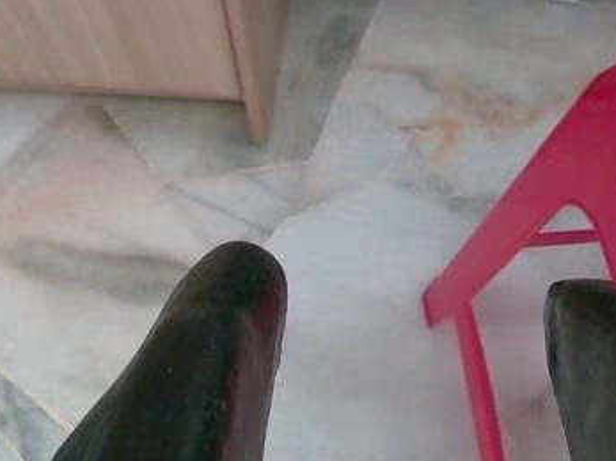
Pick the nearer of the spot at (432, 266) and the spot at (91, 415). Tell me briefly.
The closer one is the spot at (91, 415).
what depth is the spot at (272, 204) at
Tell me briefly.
I'd say 84.3 cm.
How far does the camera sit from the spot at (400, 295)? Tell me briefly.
I'd say 78.9 cm.
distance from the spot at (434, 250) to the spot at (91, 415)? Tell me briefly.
I'd say 75.9 cm.
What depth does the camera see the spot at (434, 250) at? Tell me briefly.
The camera is 81.0 cm from the spot at (434, 250).
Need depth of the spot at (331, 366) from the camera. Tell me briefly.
75.7 cm from the camera.
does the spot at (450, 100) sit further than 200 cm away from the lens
no
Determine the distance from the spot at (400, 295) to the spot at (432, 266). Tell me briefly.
About 5.0 cm.
